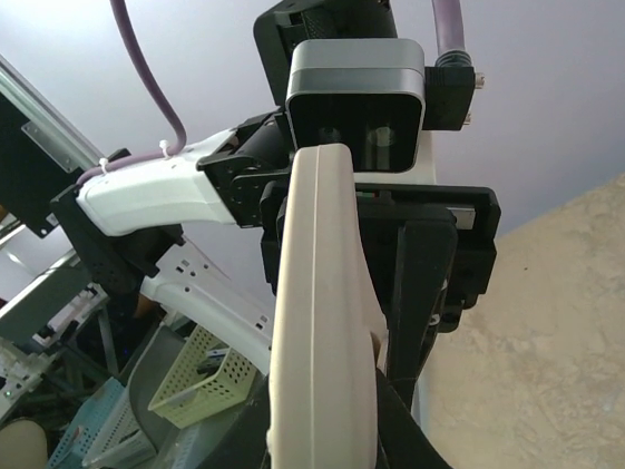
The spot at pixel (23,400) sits 270.6 centimetres from the camera.
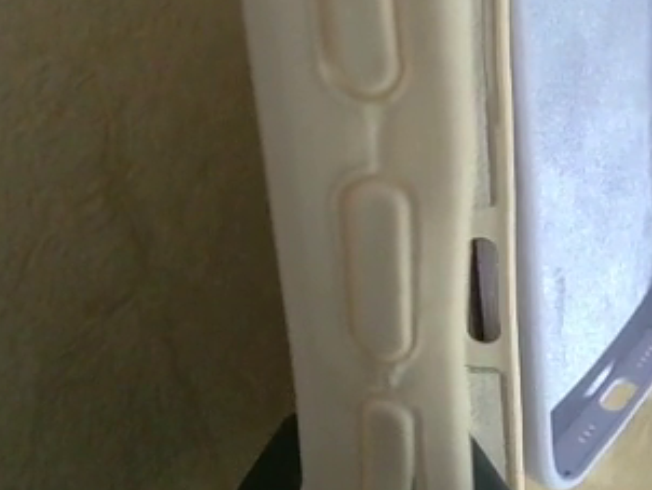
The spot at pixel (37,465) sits 8.4 centimetres from the camera.
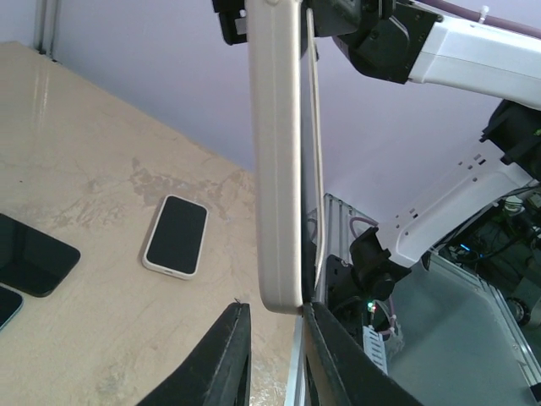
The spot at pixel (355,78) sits 67.9 centimetres from the camera.
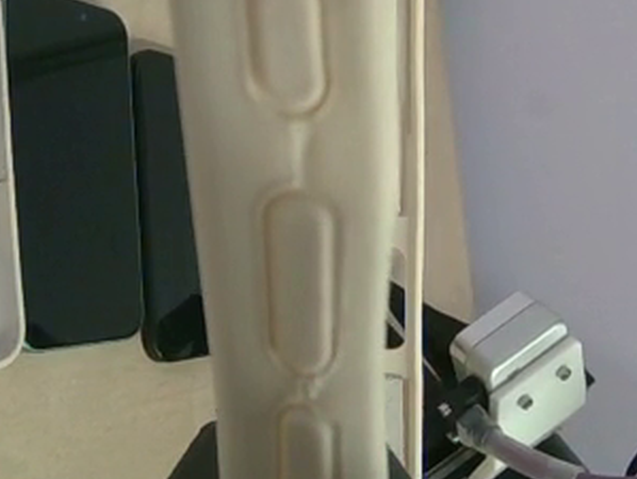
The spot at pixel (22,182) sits 31.3 centimetres from the camera.
